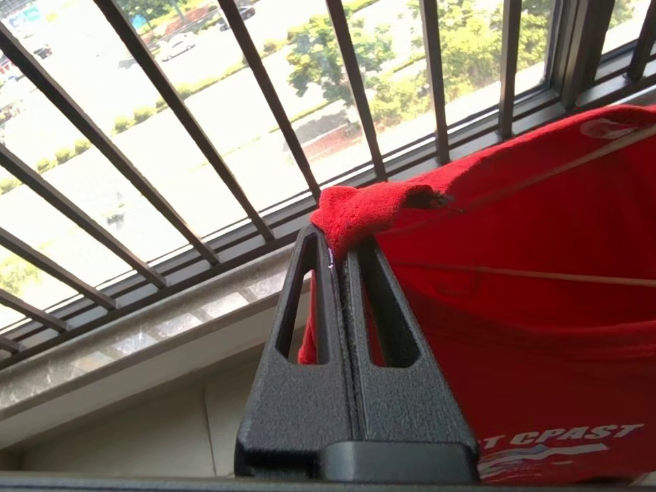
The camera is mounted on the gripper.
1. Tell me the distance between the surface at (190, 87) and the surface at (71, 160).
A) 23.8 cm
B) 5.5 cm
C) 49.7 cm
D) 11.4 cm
A) 23.8 cm
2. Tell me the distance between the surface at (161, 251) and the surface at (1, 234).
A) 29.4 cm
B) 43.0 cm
A) 29.4 cm
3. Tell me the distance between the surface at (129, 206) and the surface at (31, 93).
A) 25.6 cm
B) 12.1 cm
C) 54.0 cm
A) 25.6 cm
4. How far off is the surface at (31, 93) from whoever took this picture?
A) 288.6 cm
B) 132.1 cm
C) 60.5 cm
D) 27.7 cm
C) 60.5 cm
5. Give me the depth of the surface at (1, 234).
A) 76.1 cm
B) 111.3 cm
A) 76.1 cm
